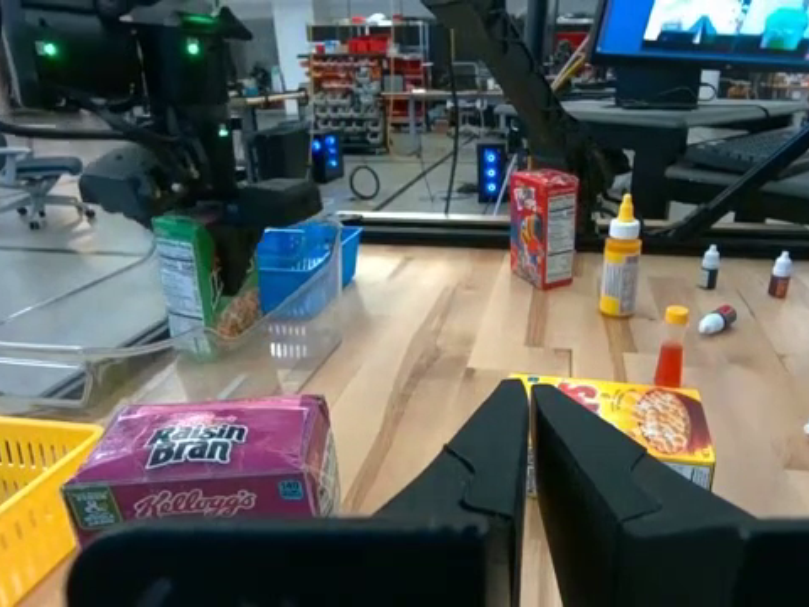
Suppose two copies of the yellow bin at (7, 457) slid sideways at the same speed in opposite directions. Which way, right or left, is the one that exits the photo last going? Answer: right
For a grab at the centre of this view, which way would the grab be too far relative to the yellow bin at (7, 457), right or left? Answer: right
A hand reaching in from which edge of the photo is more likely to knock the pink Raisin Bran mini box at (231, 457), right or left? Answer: left
